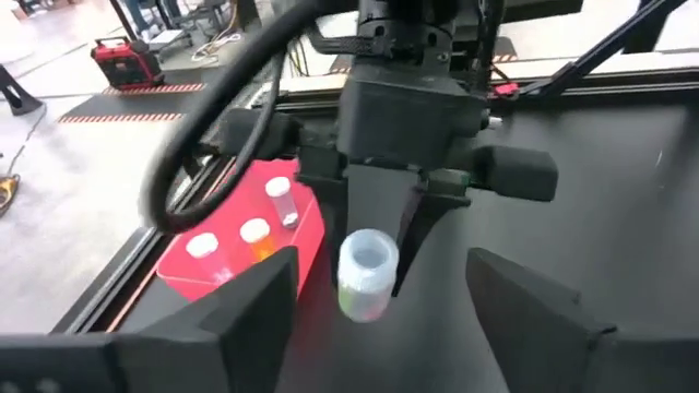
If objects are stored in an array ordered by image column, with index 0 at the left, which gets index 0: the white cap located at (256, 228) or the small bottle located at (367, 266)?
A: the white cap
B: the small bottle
A
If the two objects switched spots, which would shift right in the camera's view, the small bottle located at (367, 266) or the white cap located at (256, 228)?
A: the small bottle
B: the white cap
B
